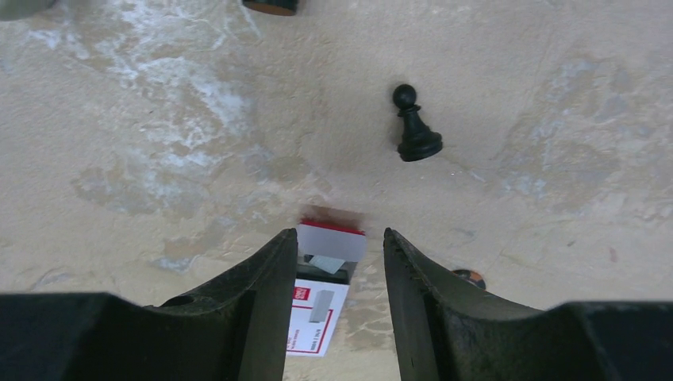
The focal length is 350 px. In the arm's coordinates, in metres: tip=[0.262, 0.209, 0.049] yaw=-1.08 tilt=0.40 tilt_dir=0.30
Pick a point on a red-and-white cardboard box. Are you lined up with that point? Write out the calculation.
Red-and-white cardboard box: pixel (332, 242)
Spot straight below the gripper: (332, 210)
Error right in the image ≈ -0.002 m
Error up in the image ≈ -0.014 m
Image right, in the arm's axes = (cos(yaw), sin(yaw)) = (cos(-1.08), sin(-1.08)) = (0.471, -0.882)
Image up, in the arm's axes = (-sin(yaw), cos(yaw)) = (0.882, 0.471)
Move = error right × image right + error up × image up = -0.002 × (0.471, -0.882) + (-0.014) × (0.882, 0.471) = (-0.013, -0.005) m
New position = tip + move = (0.262, 0.209) + (-0.013, -0.005) = (0.249, 0.204) m
Length of the move = √((-0.013)² + (-0.005)²) = 0.014 m
Lined up (within 0.02 m)? 0.014 < 0.02, so yes
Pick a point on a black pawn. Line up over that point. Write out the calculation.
Black pawn: pixel (419, 146)
Spot straight below the gripper: (332, 210)
Error right in the image ≈ 0.037 m
Error up in the image ≈ 0.041 m
Image right, in the arm's axes = (cos(yaw), sin(yaw)) = (cos(-1.08), sin(-1.08)) = (0.471, -0.882)
Image up, in the arm's axes = (-sin(yaw), cos(yaw)) = (0.882, 0.471)
Move = error right × image right + error up × image up = 0.037 × (0.471, -0.882) + 0.041 × (0.882, 0.471) = (0.054, -0.013) m
New position = tip + move = (0.262, 0.209) + (0.054, -0.013) = (0.316, 0.196) m
Length of the move = √(0.054² + (-0.013)²) = 0.056 m
Already lined up (within 0.02 m)? 0.056 ≥ 0.02, so no
